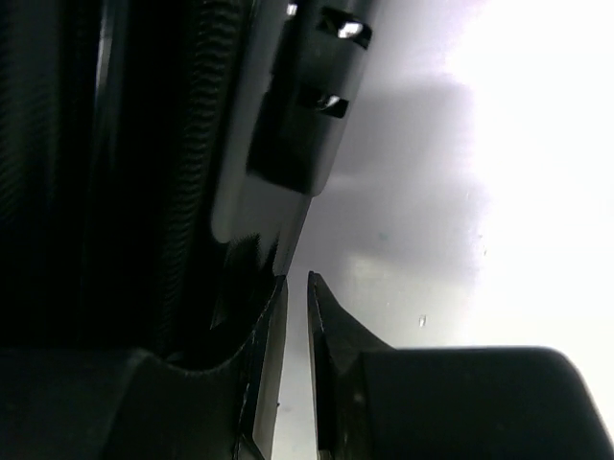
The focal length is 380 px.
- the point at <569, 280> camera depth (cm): 16
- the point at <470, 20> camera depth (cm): 14
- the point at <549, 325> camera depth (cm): 16
